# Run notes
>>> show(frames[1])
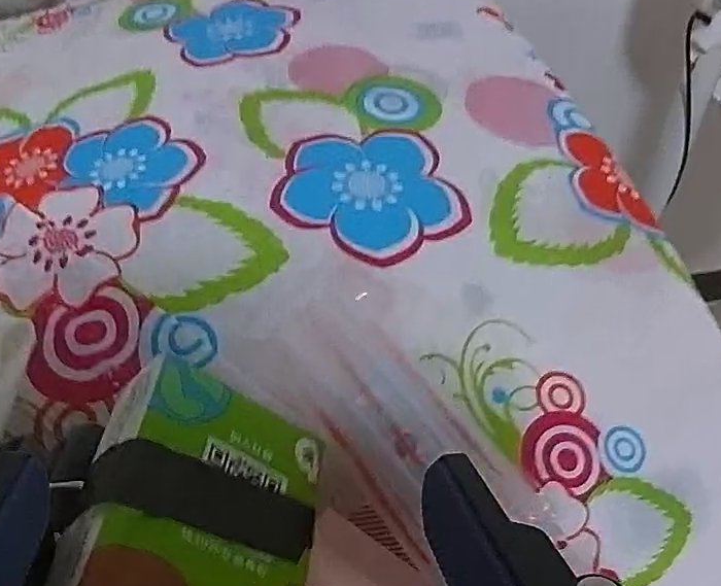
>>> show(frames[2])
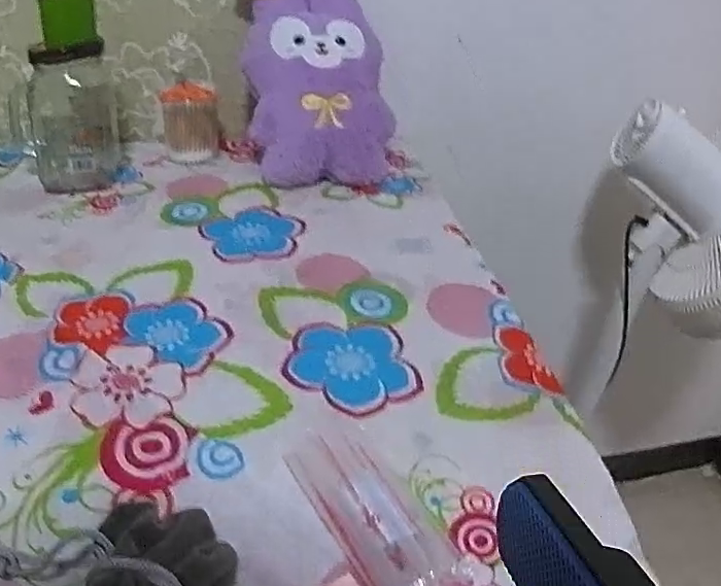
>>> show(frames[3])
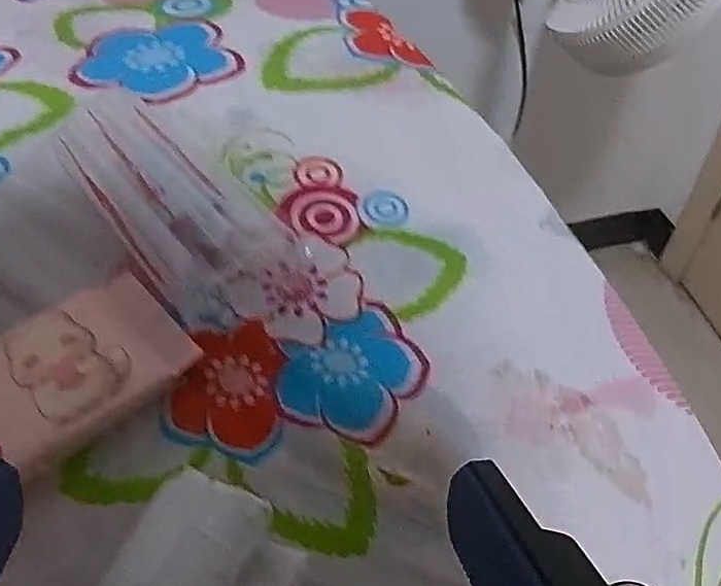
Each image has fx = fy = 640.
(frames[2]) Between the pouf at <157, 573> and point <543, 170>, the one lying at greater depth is point <543, 170>.
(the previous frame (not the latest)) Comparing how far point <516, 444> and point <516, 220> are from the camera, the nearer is point <516, 444>.
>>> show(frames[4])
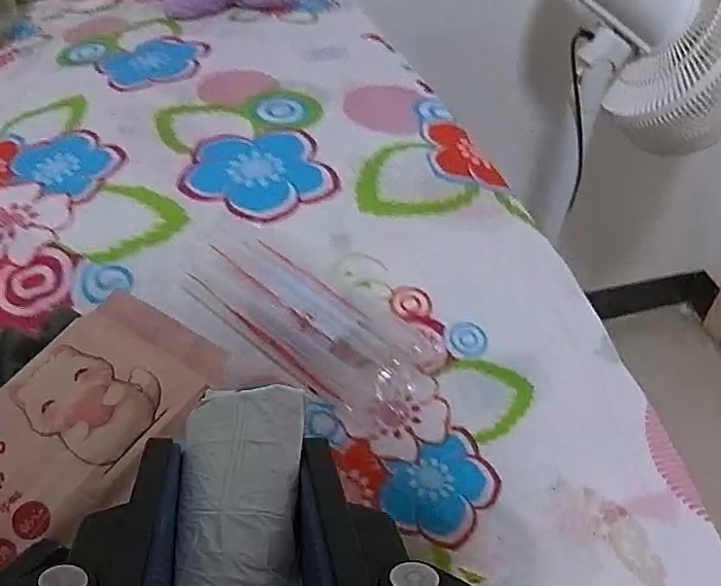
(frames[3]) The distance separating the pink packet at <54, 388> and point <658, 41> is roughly 598 millimeters.
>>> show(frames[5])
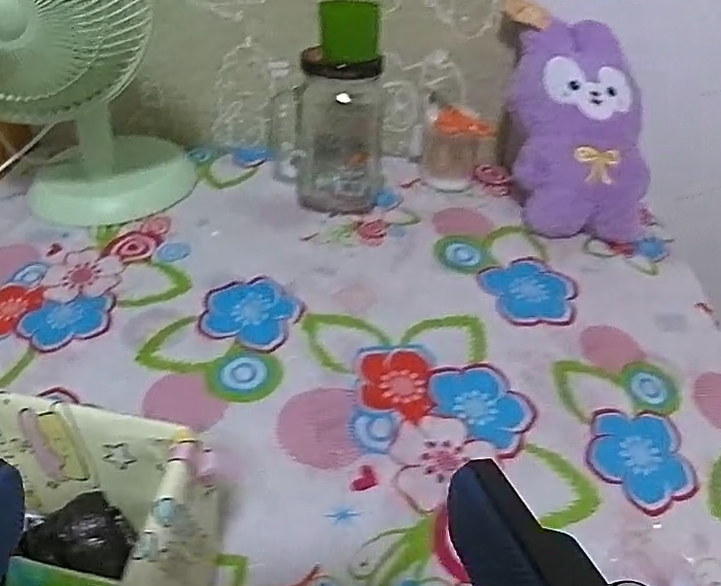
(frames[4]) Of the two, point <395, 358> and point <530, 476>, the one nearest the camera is point <530, 476>.
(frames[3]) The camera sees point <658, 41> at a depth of 531 millimeters.
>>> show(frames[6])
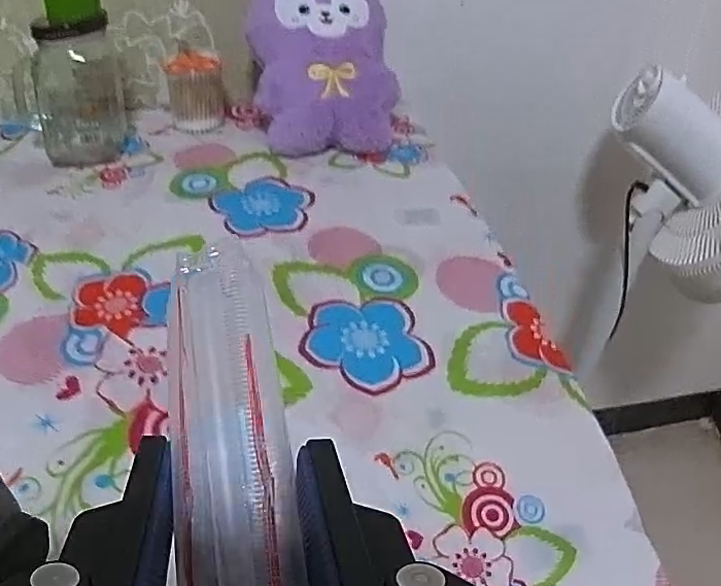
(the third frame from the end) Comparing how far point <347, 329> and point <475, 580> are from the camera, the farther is point <347, 329>.
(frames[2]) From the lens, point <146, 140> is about 670 millimeters away.
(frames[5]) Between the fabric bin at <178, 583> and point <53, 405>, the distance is 90 millimeters.
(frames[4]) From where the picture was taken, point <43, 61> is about 430 millimeters away.
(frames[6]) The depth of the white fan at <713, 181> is 640 millimeters.
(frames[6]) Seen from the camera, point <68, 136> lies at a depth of 516 millimeters.
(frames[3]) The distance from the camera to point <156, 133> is 228 millimeters.
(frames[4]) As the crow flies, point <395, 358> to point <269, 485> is 133 millimeters.
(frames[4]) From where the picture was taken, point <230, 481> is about 105 millimeters away.
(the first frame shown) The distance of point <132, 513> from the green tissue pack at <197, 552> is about 17 millimeters.
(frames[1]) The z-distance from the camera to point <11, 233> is 244 millimeters.
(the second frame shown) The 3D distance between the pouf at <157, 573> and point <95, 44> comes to 460 millimeters.
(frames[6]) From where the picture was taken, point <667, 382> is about 1204 millimeters away.
